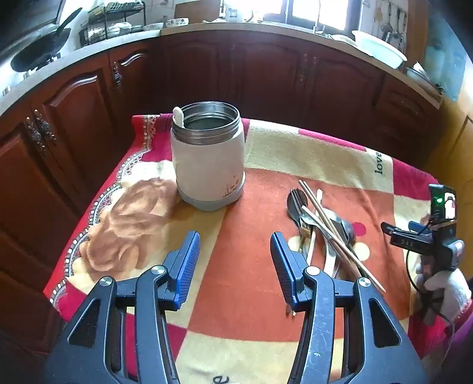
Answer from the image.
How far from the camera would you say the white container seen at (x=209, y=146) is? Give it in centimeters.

19 centimeters

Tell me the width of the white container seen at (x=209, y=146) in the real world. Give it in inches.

4 inches

